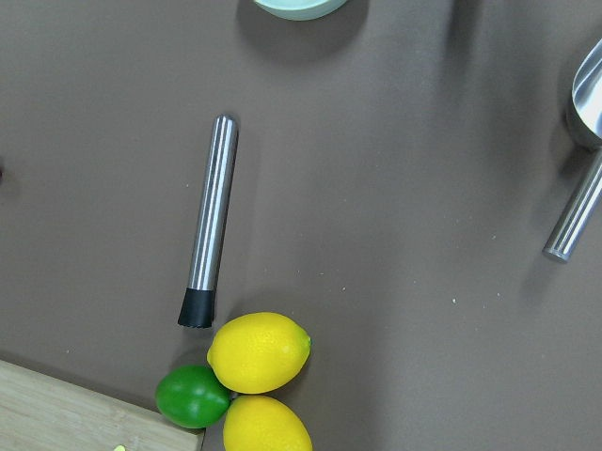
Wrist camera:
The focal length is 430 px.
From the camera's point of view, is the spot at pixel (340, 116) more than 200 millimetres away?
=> Yes.
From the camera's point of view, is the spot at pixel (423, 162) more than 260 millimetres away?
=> Yes.
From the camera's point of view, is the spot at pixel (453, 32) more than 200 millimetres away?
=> Yes.
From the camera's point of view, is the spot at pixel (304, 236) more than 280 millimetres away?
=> Yes.
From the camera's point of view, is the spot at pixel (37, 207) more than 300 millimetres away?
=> Yes.
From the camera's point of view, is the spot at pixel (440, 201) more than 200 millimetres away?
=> Yes.
